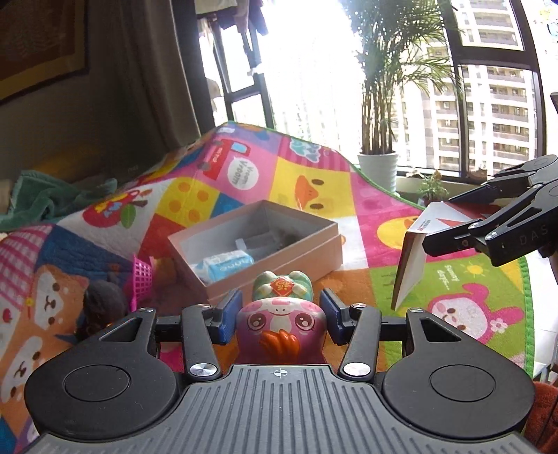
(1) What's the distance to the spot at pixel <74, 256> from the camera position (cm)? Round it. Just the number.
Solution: 36
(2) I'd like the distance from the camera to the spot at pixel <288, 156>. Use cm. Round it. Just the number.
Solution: 68
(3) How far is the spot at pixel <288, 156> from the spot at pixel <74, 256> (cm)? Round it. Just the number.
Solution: 56
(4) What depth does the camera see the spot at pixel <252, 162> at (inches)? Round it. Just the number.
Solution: 23
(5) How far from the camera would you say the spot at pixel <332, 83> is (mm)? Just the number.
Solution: 2167
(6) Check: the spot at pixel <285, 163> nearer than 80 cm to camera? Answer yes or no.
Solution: Yes.
